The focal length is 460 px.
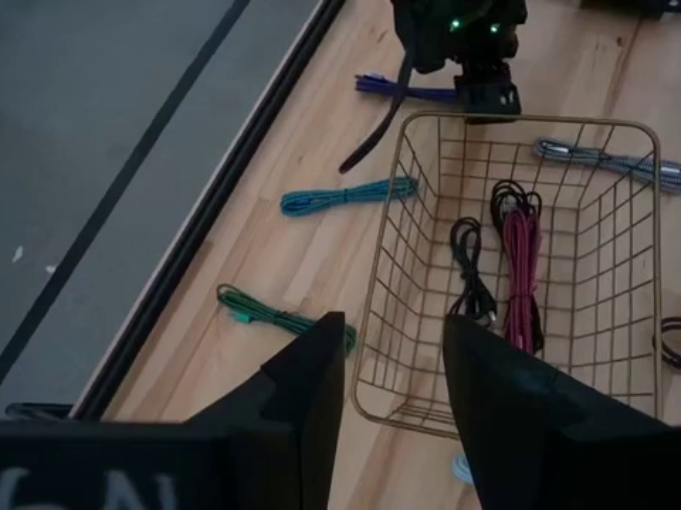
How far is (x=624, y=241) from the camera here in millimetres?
468

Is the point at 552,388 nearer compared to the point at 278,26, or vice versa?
the point at 552,388

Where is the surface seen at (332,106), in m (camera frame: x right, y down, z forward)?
(-0.010, -0.197, 0.613)

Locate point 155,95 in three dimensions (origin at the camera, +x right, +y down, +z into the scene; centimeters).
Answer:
(-74.7, -64.5, 188.4)

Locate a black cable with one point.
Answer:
(471, 269)

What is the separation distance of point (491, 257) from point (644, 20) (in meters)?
0.369

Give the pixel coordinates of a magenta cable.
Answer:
(518,269)

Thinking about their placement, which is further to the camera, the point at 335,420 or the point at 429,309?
the point at 429,309

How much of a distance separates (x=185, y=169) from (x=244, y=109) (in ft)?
1.032

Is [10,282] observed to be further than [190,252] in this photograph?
Yes

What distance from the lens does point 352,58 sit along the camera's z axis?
2.082ft

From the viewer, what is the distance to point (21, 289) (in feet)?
5.554

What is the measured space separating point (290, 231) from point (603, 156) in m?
0.367

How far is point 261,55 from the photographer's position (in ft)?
5.981

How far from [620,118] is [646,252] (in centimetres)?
16.7

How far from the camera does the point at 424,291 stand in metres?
0.500

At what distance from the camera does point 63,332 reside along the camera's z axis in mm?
1588

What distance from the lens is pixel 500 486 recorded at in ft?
0.245

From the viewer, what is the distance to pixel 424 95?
0.579 meters
